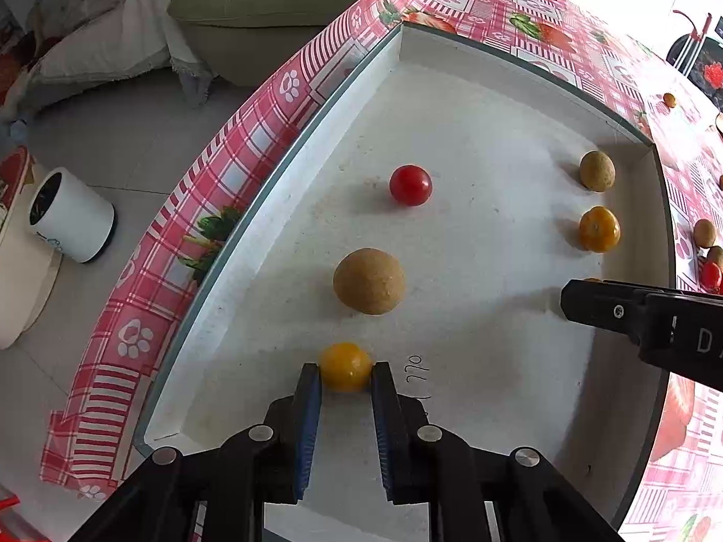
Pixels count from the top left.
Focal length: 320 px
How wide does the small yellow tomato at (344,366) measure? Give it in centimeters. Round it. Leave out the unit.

2

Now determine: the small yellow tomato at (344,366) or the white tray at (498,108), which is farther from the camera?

white tray

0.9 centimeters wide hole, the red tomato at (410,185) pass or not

No

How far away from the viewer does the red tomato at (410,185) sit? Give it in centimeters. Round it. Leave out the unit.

14

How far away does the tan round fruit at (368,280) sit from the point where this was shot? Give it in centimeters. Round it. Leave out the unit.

12

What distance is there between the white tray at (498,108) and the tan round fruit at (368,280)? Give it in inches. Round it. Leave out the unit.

6

